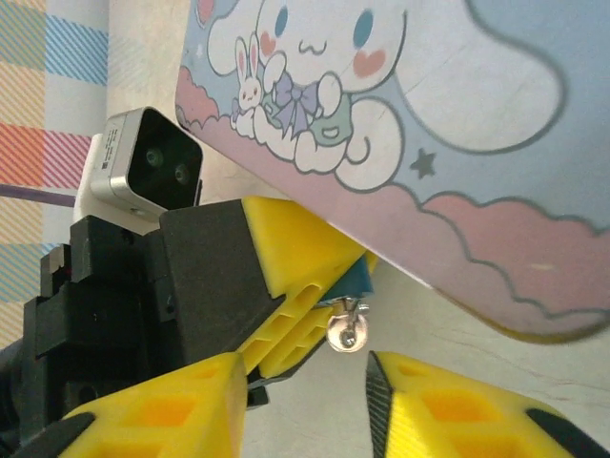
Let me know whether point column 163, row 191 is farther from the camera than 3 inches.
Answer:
Yes
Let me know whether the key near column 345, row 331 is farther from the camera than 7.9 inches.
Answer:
No
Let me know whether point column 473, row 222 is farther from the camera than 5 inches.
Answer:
No
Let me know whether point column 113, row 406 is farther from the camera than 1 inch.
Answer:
Yes
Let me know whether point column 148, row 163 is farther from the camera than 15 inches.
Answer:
No
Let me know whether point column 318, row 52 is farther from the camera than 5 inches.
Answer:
No
